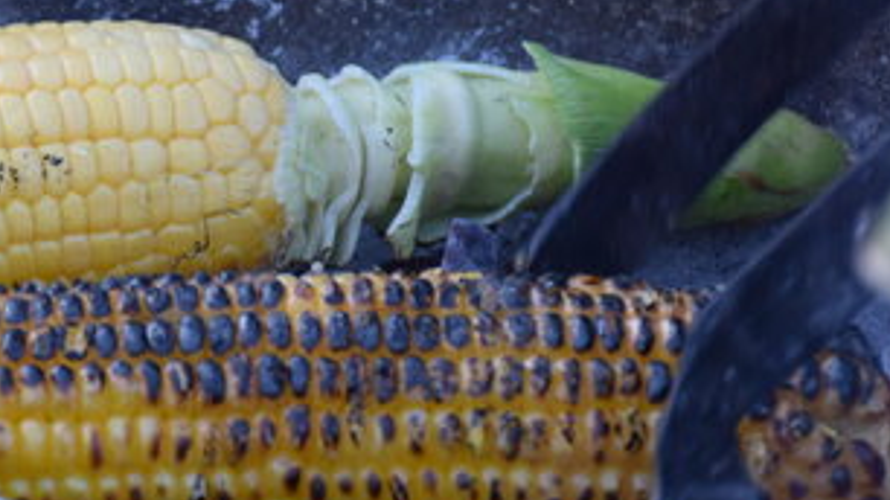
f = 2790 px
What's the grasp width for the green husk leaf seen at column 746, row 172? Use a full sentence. Width-wise, the green husk leaf seen at column 746, row 172 comes in at 1.0 in.
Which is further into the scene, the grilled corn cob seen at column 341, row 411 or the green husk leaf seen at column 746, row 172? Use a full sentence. Between the grilled corn cob seen at column 341, row 411 and the green husk leaf seen at column 746, row 172, the greater distance from the camera belongs to the green husk leaf.
